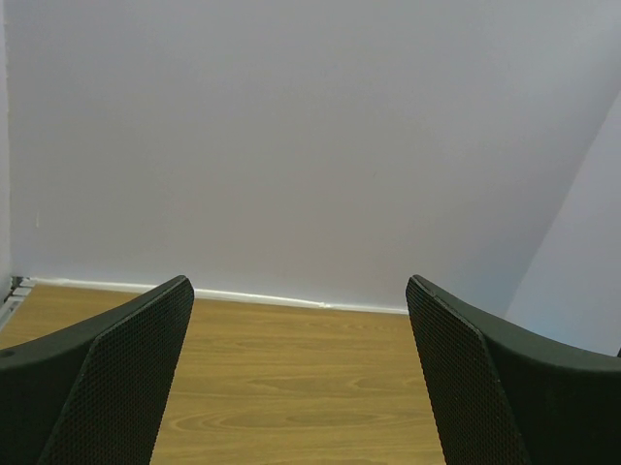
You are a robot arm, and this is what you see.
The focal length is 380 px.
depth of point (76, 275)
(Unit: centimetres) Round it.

73 centimetres.

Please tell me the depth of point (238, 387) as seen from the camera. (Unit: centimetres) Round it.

58 centimetres.

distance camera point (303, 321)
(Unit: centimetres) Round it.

80 centimetres.

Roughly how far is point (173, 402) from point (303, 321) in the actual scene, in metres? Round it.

0.33 metres.

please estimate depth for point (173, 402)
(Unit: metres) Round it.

0.52 metres.

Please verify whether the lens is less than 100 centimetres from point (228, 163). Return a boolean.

True

